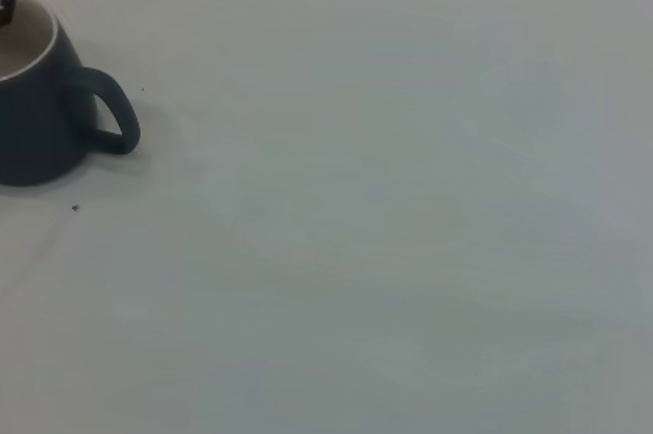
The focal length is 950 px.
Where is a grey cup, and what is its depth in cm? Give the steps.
Pixel: (3, 102)
Edge pixels: (3, 28), (55, 178)
Size in pixels = √((55 − 3)² + (178 − 28)²) = 159 px
Actual size ≈ 8.9 cm
Distance from the camera = focal length × actual size / size in pixels = 950 × 8.9 / 159 = 53.2 cm
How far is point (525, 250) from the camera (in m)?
0.557
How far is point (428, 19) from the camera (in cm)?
65.6
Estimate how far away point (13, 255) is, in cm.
55.6
